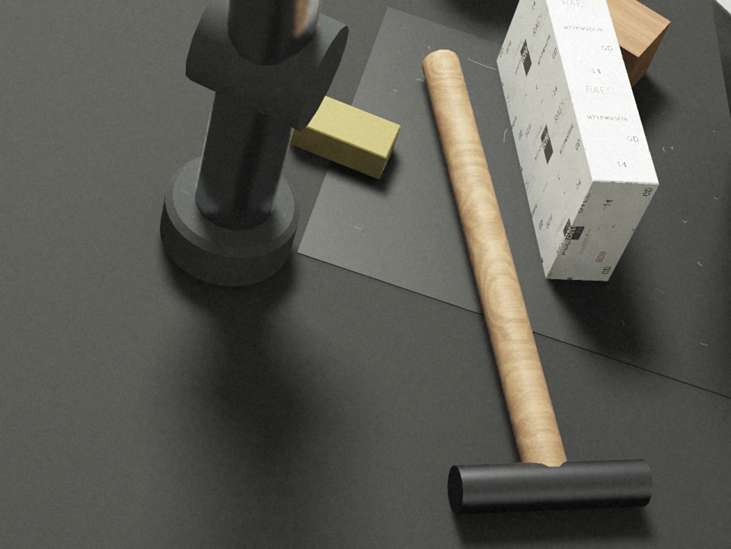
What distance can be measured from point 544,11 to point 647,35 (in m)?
0.101

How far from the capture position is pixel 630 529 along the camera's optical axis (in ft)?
3.003

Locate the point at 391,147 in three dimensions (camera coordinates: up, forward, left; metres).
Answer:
(0.079, 1.025, -0.016)

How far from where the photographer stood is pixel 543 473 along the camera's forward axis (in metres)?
0.892

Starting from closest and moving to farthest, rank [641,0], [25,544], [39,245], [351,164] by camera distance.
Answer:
[25,544]
[39,245]
[351,164]
[641,0]

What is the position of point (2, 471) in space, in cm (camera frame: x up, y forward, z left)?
(-10.2, 85.5, 18.9)

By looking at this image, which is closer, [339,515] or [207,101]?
[339,515]

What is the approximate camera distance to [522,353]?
3.089 feet

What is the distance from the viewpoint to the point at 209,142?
35.62 inches

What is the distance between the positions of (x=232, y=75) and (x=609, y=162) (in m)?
0.240

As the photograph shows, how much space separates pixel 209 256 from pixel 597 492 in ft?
0.833

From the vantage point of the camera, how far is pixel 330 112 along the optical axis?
1.032 m

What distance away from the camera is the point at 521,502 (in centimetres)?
88.8

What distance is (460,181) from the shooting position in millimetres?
1021

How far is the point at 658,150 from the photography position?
1104 millimetres

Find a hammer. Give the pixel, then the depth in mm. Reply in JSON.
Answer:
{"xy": [512, 344], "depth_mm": 946}

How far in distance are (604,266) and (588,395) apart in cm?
8.8

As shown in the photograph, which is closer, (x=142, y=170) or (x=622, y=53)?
(x=142, y=170)
